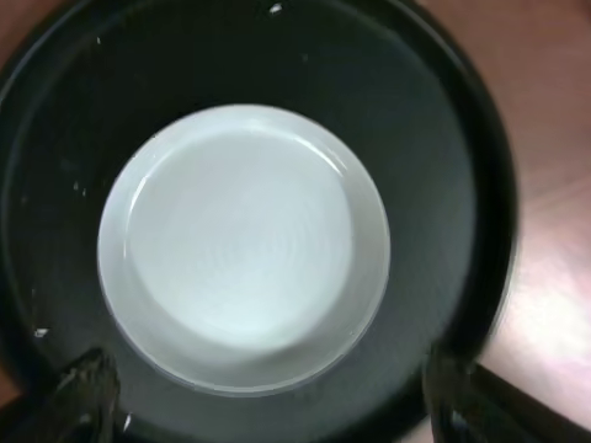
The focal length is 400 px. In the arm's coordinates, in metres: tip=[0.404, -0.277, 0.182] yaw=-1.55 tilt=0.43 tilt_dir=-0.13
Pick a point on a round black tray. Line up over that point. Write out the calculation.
Round black tray: at (434, 148)
Where the gripper would land: (254, 262)
Gap right in the picture ≈ 0.126 m
Gap up in the picture ≈ 0.080 m
Picture right, in the arm's axes = (cos(yaw), sin(yaw)) = (cos(-1.55), sin(-1.55)) = (0.021, -1.000)
Picture up, in the arm's axes = (-sin(yaw), cos(yaw)) = (1.000, 0.021)
Move = gap right × picture right + gap up × picture up = 0.126 × (0.021, -1.000) + 0.080 × (1.000, 0.021) = (0.083, -0.124) m
Goal = tip + move = (0.404, -0.277) + (0.083, -0.124) = (0.487, -0.401) m
Distance to move = √(0.083² + (-0.124)²) = 0.149 m
Lined up already (within 0.02 m)? 0.149 ≥ 0.02, so no
